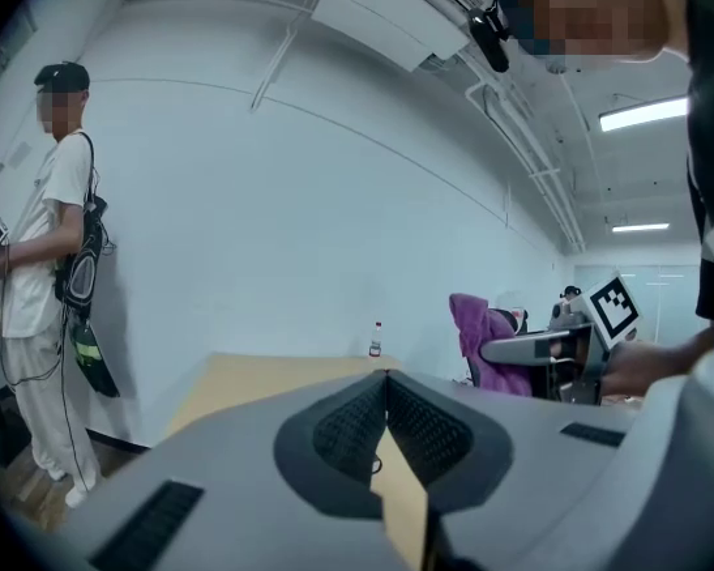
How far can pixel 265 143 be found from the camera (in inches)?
34.52

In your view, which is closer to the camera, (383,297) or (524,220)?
(383,297)

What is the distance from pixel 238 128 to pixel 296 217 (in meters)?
0.62

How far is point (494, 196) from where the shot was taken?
1.68 metres

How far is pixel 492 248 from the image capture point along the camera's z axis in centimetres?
168.1

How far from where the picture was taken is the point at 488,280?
1664 millimetres

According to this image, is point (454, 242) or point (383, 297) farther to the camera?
point (454, 242)

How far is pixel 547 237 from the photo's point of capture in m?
2.44

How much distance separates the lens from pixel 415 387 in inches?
3.33

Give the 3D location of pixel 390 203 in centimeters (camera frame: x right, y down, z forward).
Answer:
(21.5, -53.7, 119.7)

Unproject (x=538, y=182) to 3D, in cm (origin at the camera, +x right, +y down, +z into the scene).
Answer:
(212.5, -120.4, 156.3)

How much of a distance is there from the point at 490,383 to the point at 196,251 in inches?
44.87

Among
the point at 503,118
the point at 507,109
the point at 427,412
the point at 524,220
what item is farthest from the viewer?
the point at 524,220

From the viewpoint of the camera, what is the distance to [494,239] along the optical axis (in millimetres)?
1686

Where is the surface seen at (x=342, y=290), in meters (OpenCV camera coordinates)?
(-0.081, 0.030, 1.107)

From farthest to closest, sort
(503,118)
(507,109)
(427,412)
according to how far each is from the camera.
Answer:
(503,118) > (507,109) > (427,412)

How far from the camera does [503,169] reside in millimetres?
1767

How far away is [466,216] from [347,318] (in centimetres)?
134.1

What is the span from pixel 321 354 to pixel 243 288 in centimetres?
53.9

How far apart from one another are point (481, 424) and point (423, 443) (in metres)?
0.04

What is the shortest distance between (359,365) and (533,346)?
974 millimetres

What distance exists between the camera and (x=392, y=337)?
4.095 ft

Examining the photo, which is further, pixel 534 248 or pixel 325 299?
pixel 534 248
